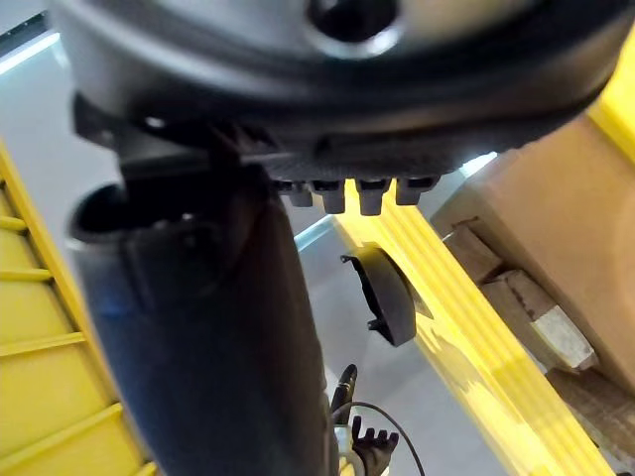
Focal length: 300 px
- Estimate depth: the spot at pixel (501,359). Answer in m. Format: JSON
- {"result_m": 0.312}
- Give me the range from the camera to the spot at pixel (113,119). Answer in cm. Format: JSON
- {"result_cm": 5.7}
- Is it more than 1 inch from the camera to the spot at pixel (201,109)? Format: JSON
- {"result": true}
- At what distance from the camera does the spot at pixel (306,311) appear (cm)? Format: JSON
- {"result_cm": 6.8}
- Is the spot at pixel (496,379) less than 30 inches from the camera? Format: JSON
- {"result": true}
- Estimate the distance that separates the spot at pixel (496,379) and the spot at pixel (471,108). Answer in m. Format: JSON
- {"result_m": 0.341}
